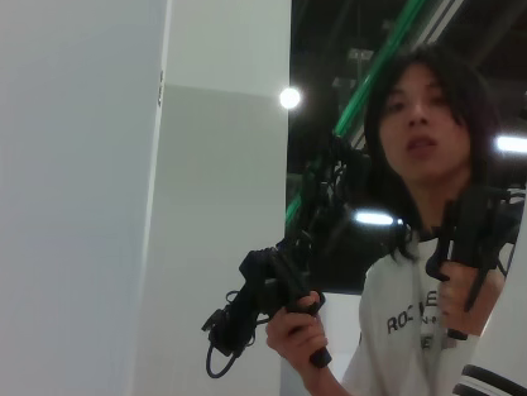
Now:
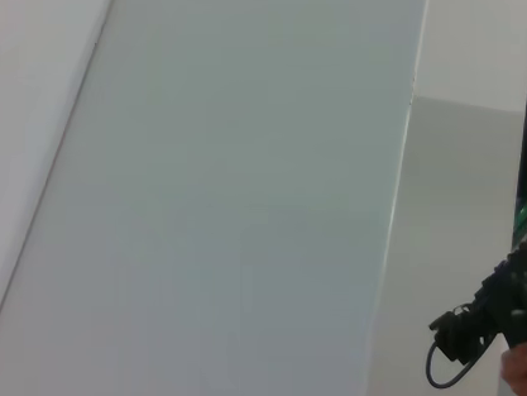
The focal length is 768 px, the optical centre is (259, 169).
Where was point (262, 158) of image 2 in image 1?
[8, 174]
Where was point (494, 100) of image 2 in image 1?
[261, 88]
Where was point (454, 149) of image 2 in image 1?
[228, 138]
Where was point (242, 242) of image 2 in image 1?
out of view
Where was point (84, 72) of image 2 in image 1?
out of view
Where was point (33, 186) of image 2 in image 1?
out of view
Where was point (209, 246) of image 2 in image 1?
out of view
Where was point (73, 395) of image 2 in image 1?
out of view
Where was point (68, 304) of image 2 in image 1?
out of view
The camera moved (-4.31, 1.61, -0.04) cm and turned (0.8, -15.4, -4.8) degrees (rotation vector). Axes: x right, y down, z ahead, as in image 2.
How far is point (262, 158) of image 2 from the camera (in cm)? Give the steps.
Match in image 1: (8, 174)
Lens distortion: small
With the camera's turn undone = (8, 174) rotated by (-0.8, 15.4, 4.8) degrees = (223, 173)
Shift in x = 223 − 262 = -39 px
Pixels from centre = 223 − 259 = -36 px
Depth = (focal length × move right − pixels from centre × move ahead) / shift = (768 × (-4.31) − (-36) × (-0.04)) / (-39) = (-3310.08 − 1.44) / (-39) = -3311.52 / (-39) = 84.9 cm
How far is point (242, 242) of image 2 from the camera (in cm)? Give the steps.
Match in image 1: out of view, so can't triangulate
Estimated depth ≈ 82.5 cm
